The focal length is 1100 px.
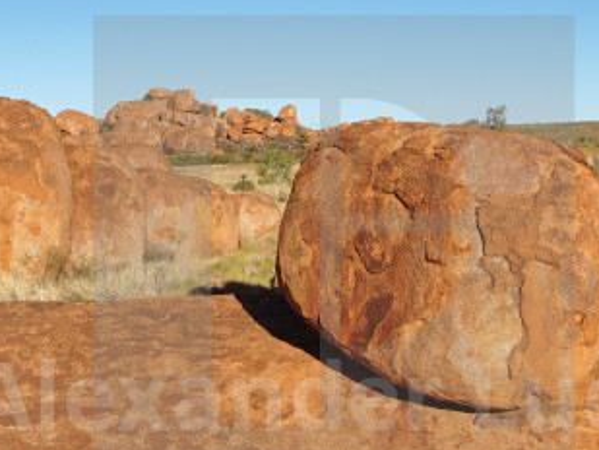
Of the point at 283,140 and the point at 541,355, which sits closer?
the point at 541,355

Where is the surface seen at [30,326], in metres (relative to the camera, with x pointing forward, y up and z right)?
(7.99, -0.74, -1.94)

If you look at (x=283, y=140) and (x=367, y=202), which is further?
(x=283, y=140)

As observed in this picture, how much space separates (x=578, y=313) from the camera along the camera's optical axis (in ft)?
19.2

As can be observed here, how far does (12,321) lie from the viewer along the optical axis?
821 cm

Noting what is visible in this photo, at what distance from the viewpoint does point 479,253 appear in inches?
232

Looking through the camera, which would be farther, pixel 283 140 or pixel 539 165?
pixel 283 140

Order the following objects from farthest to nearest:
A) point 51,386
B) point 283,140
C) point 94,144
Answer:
point 283,140
point 94,144
point 51,386

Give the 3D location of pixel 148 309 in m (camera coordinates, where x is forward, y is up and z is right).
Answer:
(8.54, -0.65, -1.17)

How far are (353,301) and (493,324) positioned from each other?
90 cm

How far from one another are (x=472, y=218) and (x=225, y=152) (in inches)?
2003

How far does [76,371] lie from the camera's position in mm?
7059

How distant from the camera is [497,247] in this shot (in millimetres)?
5878

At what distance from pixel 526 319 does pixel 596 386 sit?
3.14 ft

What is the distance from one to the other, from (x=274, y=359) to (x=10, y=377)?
1.67 m

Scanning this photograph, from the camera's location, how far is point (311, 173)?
7.00m

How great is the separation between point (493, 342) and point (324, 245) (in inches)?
50.7

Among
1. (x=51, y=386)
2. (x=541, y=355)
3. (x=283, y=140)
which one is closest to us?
(x=541, y=355)

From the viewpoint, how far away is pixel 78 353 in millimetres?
7350

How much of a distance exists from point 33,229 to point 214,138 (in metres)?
47.5

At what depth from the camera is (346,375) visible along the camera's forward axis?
6.62 metres

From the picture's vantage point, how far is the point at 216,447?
20.0 ft

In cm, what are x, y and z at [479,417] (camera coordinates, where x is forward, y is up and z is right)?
(613, -109, 102)
